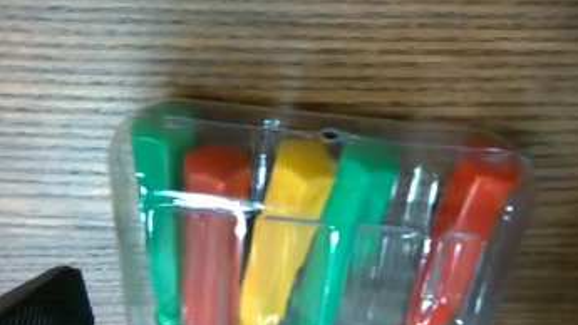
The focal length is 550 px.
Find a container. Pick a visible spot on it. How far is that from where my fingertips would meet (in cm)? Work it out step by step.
Where the fingertips would meet: pixel (342, 293), depth ≈ 9.5 cm
Container: pixel (319, 230), depth ≈ 10.4 cm
Ahead = object depth − fingertip depth = 10.4 − 9.5 = 0.9 cm
Right of the fingertips ≈ -0.5 cm
Down from the fingertips ≈ -0.9 cm
Distance = √(ahead² + right² + down²) = √(0.9² + (-0.5)² + (-0.9)²) = 1.4 cm
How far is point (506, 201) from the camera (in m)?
0.114
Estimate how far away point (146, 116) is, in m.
0.105
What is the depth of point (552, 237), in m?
0.120
